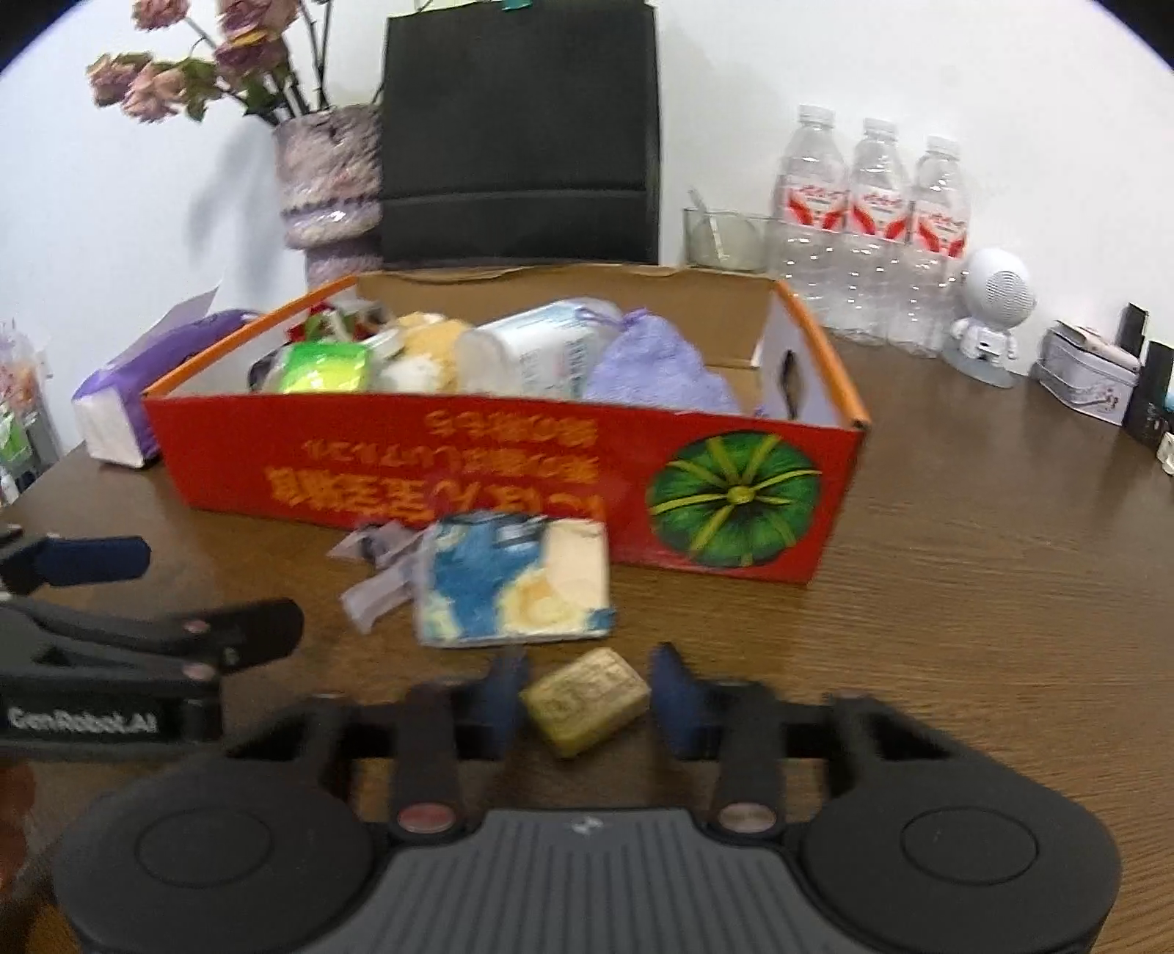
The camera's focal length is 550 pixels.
| the small yellow-brown block_width | 31 mm. |
| further back: the table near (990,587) or the small yellow-brown block | The table. |
| distance camera to the half-full red box | 192 mm. |
